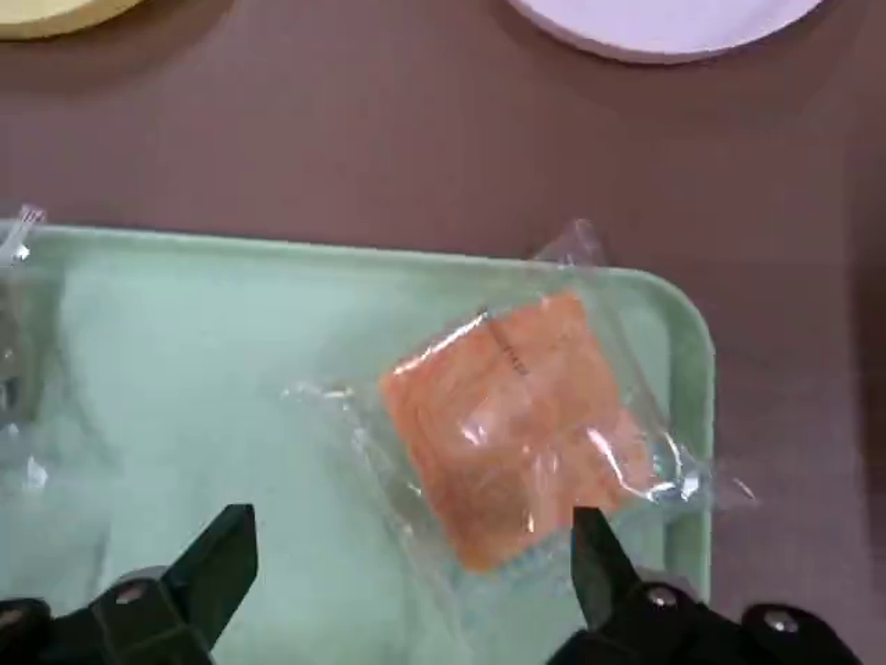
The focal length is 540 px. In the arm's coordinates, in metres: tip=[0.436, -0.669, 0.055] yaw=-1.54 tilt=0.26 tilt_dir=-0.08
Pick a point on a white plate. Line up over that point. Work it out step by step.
White plate: pixel (666, 21)
Where the gripper would land: (419, 503)
Error right in the image ~ 0.104 m
Error up in the image ~ 0.195 m
Image right, in the arm's axes = (cos(yaw), sin(yaw)) = (cos(-1.54), sin(-1.54)) = (0.031, -1.000)
Image up, in the arm's axes = (-sin(yaw), cos(yaw)) = (1.000, 0.031)
Move = error right * image right + error up * image up = 0.104 * (0.031, -1.000) + 0.195 * (1.000, 0.031) = (0.198, -0.098) m
New position = tip + move = (0.436, -0.669) + (0.198, -0.098) = (0.634, -0.767) m
Distance to move = sqrt(0.198**2 + (-0.098)**2) = 0.221 m
Lined up before the move (within 0.02 m)? 0.221 >= 0.02, so no
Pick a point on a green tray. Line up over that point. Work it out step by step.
Green tray: pixel (208, 360)
Where the gripper would land: (419, 503)
Error right in the image ~ -0.087 m
Error up in the image ~ 0.051 m
Image right, in the arm's axes = (cos(yaw), sin(yaw)) = (cos(-1.54), sin(-1.54)) = (0.031, -1.000)
Image up, in the arm's axes = (-sin(yaw), cos(yaw)) = (1.000, 0.031)
Move = error right * image right + error up * image up = -0.087 * (0.031, -1.000) + 0.051 * (1.000, 0.031) = (0.048, 0.089) m
New position = tip + move = (0.436, -0.669) + (0.048, 0.089) = (0.484, -0.580) m
Distance to move = sqrt(0.048**2 + 0.089**2) = 0.101 m
Lined up before the move (within 0.02 m)? 0.101 >= 0.02, so no
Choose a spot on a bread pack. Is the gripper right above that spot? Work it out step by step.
Bread pack: pixel (519, 416)
Where the gripper would land: (419, 503)
Error right in the image ~ 0.033 m
Error up in the image ~ 0.028 m
Image right, in the arm's axes = (cos(yaw), sin(yaw)) = (cos(-1.54), sin(-1.54)) = (0.031, -1.000)
Image up, in the arm's axes = (-sin(yaw), cos(yaw)) = (1.000, 0.031)
Move = error right * image right + error up * image up = 0.033 * (0.031, -1.000) + 0.028 * (1.000, 0.031) = (0.029, -0.032) m
New position = tip + move = (0.436, -0.669) + (0.029, -0.032) = (0.465, -0.701) m
Distance to move = sqrt(0.029**2 + (-0.032)**2) = 0.043 m
Lined up (within 0.02 m)? 0.043 >= 0.02, so no
